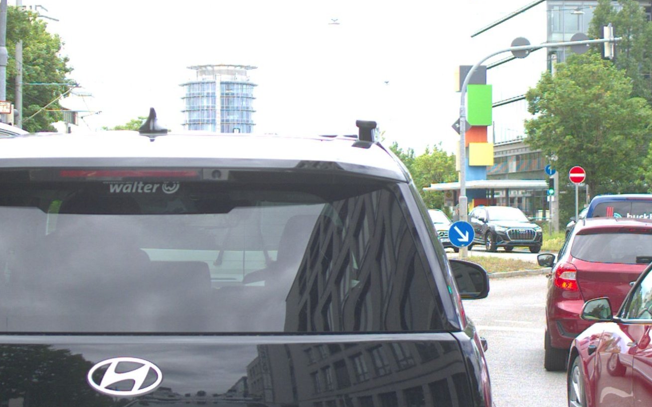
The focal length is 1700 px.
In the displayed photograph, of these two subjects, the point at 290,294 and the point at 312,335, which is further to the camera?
the point at 290,294

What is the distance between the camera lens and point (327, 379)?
365cm

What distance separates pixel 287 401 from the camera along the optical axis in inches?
147

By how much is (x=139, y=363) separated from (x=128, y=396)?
8 cm

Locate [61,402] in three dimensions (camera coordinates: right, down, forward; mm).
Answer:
(-578, 434, 3719)

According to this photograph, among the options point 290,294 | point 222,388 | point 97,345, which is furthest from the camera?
point 290,294

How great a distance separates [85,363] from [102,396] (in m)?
0.09

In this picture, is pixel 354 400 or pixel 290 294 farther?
pixel 290 294

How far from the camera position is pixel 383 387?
3.74m

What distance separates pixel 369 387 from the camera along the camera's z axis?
12.3 ft

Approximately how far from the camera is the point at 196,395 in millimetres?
3668

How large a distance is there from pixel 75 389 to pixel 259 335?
433 millimetres

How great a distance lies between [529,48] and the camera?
153ft

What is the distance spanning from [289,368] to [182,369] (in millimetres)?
236

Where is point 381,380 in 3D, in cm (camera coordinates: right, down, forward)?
(12, 39, 376)

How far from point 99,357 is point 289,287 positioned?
448mm

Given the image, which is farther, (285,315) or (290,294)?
(290,294)

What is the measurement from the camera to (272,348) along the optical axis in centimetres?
382

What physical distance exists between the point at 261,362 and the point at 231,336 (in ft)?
0.69

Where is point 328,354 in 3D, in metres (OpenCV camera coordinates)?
(0.00, 0.33, 3.77)

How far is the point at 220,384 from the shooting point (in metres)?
3.74

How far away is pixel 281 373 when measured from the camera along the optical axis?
3818mm

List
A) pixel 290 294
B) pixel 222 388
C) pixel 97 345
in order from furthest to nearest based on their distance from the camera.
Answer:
pixel 290 294
pixel 97 345
pixel 222 388
